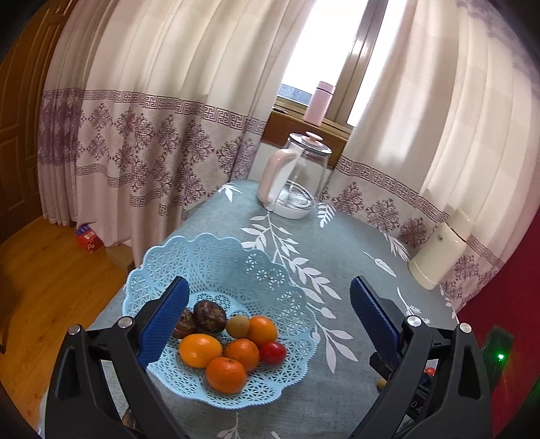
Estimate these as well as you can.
In this photo, does the red tomato at x=272, y=352 lie less than 10 cm from the point the shot was taken from?
=> no
Of the two, the light blue lattice basket at x=223, y=257 and the pink handle at x=272, y=174, which is closest to the camera? Reply in plain English.
=> It's the light blue lattice basket.
From the camera's point of view, which is nearer: the cream thermos at x=442, y=253 or the small tan fruit at x=238, y=326? Reply in plain English.
=> That's the small tan fruit.
